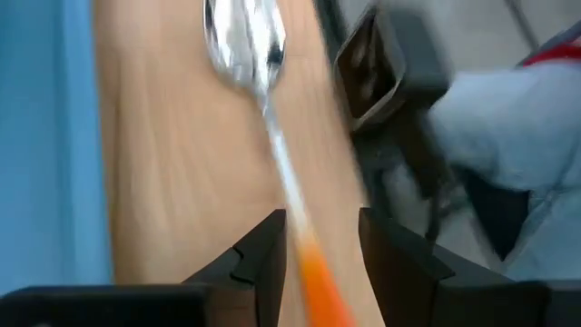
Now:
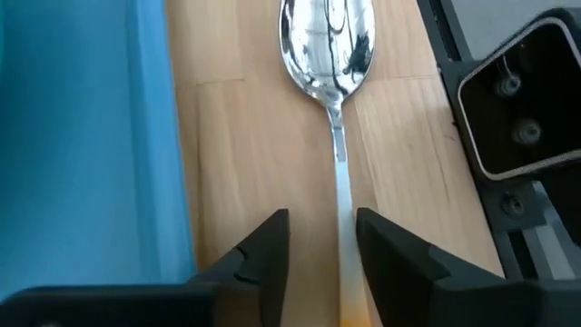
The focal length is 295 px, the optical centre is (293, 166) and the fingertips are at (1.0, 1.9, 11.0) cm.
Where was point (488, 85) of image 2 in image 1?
[348, 60]
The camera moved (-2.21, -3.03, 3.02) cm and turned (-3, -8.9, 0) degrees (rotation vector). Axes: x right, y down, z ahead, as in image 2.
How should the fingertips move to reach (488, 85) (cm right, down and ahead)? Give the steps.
Same point in image 1: (348, 60)
Lens distortion: small
With the camera's turn undone = (348, 60) rotated by (3, 8.9, 0) degrees = (399, 37)
Parallax in x = 399 - 488 = -89 px
Pixels from centre = 399 - 293 = 106 px
Depth = (focal length * move right - pixels from centre * move ahead) / parallax = (295 * (-2.21) - 106 * 3.02) / (-89) = (-651.95 - 320.12) / (-89) = -972.07 / (-89) = 10.9 cm
Right of the camera = (x - centre x) * depth / focal length = (488 - 293) * 10.9 / 295 = 7.2 cm
Down from the camera = (y - centre y) * depth / focal length = (85 - 166) * 10.9 / 295 = -3.0 cm
Offset = (right, down, depth) - fingertips = (7.2, -3.0, 10.9) - (1.0, 1.9, 11.0) = (6.2, -4.9, -0.1) cm
Between the fingers? no
